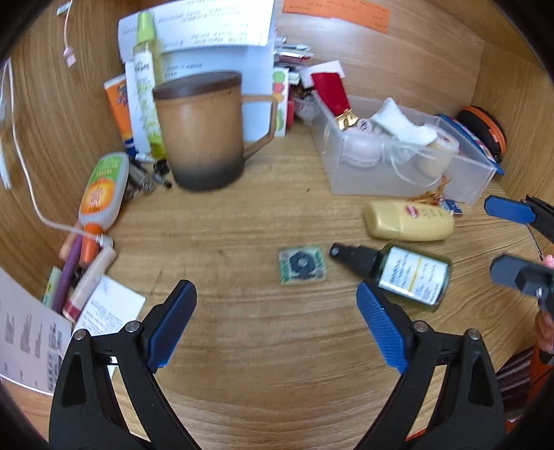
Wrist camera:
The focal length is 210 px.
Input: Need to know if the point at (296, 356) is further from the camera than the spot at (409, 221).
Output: No
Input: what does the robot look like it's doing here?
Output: probably picking up a small tabletop item
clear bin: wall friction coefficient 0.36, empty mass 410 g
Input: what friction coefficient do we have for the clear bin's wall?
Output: 0.36
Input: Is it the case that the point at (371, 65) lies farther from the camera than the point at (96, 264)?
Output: Yes
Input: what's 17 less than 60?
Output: 43
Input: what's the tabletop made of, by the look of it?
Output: It looks like wood, or a wood-grain laminate.
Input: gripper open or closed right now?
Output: open
